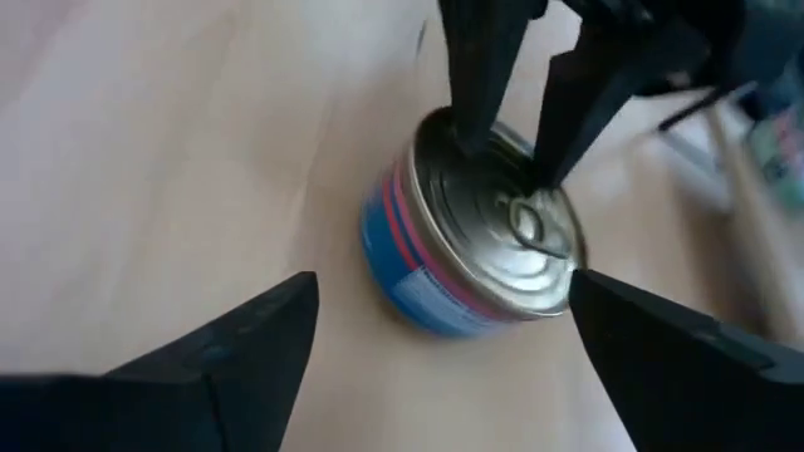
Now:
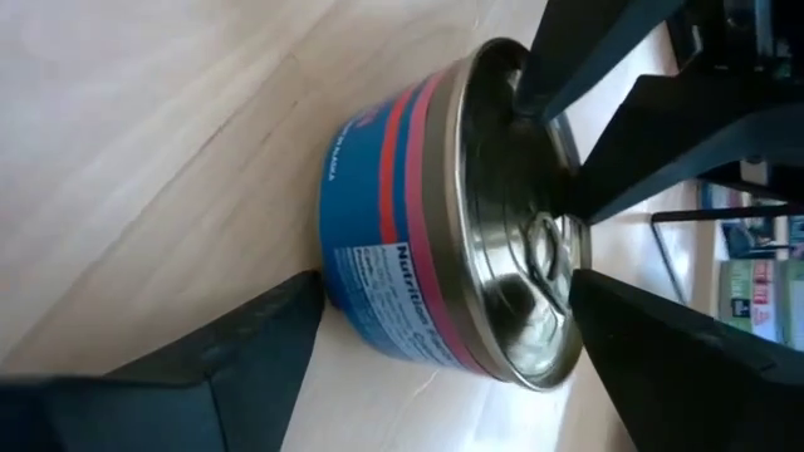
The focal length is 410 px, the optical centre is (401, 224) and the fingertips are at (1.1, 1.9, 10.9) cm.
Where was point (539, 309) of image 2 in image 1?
[540, 263]
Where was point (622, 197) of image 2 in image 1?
[567, 157]
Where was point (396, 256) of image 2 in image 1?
[423, 275]
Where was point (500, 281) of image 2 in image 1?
[498, 261]
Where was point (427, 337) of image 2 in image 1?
[468, 314]
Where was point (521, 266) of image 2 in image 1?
[513, 244]
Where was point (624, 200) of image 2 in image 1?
[570, 158]
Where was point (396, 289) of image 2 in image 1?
[435, 294]
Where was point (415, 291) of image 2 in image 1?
[444, 291]
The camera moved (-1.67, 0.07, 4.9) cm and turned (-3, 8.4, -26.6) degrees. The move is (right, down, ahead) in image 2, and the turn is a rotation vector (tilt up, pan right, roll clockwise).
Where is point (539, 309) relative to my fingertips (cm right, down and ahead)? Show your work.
Match in image 1: (540, 263)
Lens distortion: small
Without the rotation = (540, 263) rotated by (3, -8.4, 26.6) degrees = (451, 284)
Shift in x = 451 - 539 = -88 px
Pixels from centre = 451 - 401 = 50 px
Depth = (focal length · move right - pixels from centre · move ahead) / shift = (410 · (-1.67) - 50 · 4.9) / (-88) = (-684.7 - 245) / (-88) = -929.7 / (-88) = 10.6 cm
Right of the camera = (x - centre x) · depth / focal length = (539 - 401) · 10.6 / 410 = 3.6 cm
Down from the camera = (y - centre y) · depth / focal length = (309 - 224) · 10.6 / 410 = 2.2 cm
Offset = (right, down, depth) - fingertips = (3.6, 2.2, 10.6) - (1.1, 1.9, 10.9) = (2.5, 0.3, -0.3) cm
Would the fingertips close on that exact spot? maybe
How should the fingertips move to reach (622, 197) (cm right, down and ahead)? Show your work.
Match in image 1: (567, 157)
Lens distortion: small
Without the rotation = (567, 157) rotated by (3, -8.4, 26.6) degrees = (519, 204)
Shift in x = 519 - 622 = -103 px
Pixels from centre = 519 - 401 = 118 px
Depth = (focal length · move right - pixels from centre · move ahead) / shift = (410 · (-1.67) - 118 · 4.9) / (-103) = (-684.7 - 578.2) / (-103) = -1262.9 / (-103) = 12.3 cm
Right of the camera = (x - centre x) · depth / focal length = (622 - 401) · 12.3 / 410 = 6.6 cm
Down from the camera = (y - centre y) · depth / focal length = (197 - 224) · 12.3 / 410 = -0.8 cm
Offset = (right, down, depth) - fingertips = (6.6, -0.8, 12.3) - (1.1, 1.9, 10.9) = (5.5, -2.7, 1.4) cm
Would the fingertips close on that exact spot? no
